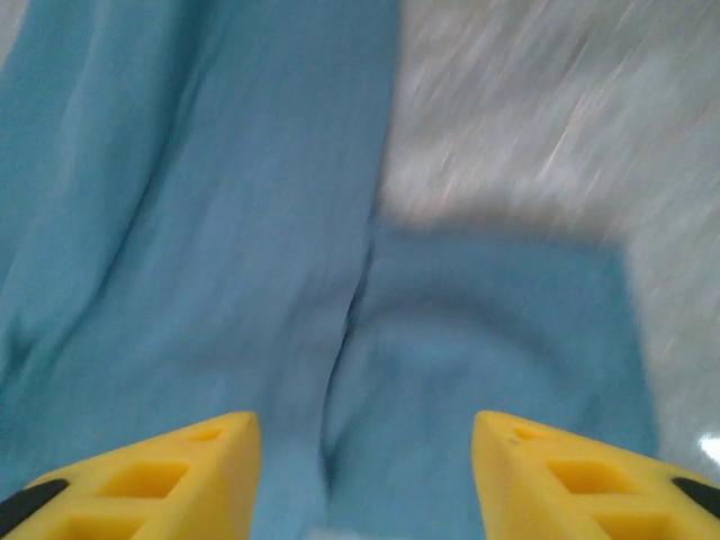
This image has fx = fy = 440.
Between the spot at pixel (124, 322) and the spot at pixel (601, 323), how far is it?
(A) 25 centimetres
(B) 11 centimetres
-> (A) 25 centimetres
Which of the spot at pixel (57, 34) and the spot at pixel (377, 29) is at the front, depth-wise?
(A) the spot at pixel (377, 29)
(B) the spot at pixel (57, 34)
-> (A) the spot at pixel (377, 29)
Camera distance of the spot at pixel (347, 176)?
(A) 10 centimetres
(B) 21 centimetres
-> (B) 21 centimetres
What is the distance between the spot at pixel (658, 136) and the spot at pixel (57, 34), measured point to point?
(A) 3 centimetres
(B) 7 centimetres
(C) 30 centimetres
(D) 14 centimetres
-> (C) 30 centimetres
